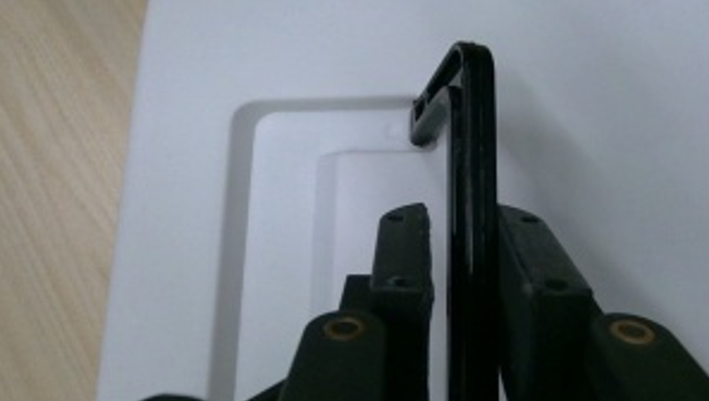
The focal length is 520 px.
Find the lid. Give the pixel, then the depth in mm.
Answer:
(617, 65), 136 mm

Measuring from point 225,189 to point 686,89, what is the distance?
5.11 inches

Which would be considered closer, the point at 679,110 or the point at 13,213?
the point at 679,110

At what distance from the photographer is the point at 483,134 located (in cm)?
8.2

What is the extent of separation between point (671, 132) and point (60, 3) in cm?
21.7

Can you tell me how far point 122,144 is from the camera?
7.53 inches

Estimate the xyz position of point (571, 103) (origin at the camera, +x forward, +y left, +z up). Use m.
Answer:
(0.137, -0.059, 0.026)

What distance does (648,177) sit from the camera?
129 mm

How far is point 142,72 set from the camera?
0.538ft

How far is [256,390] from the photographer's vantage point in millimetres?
142

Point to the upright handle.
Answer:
(473,101)

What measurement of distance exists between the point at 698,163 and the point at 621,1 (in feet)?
0.164

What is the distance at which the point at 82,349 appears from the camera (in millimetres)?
179

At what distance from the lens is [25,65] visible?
206mm

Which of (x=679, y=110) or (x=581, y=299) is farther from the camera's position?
(x=679, y=110)

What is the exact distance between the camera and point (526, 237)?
0.080 m

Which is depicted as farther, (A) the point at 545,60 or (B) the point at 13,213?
(B) the point at 13,213

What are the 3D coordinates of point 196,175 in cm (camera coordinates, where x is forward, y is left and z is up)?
(15.4, 4.5, 0.7)

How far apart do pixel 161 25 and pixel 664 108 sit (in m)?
0.149
